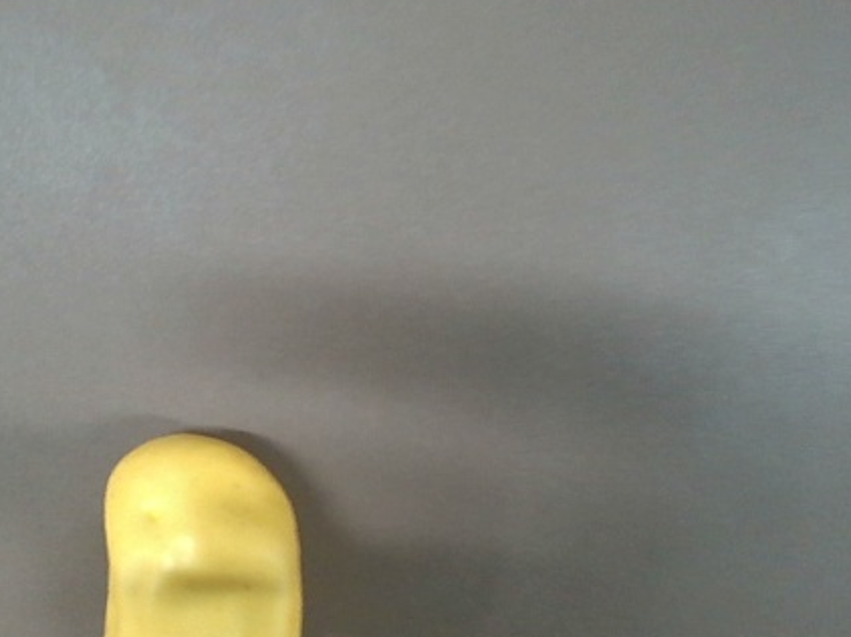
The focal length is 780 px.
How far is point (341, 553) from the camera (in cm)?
24.4
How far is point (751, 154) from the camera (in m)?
0.219
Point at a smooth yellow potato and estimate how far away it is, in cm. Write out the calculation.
Location: (202, 533)
Edge pixels: (107, 592), (300, 597)
Size in the image = √((300 - 107)² + (597 - 592)²) = 193 px
Real size ≈ 5.1 cm
Depth = focal length · real size / size in the image = 780 · 5.1 / 193 = 20.6 cm
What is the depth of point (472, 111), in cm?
21.8
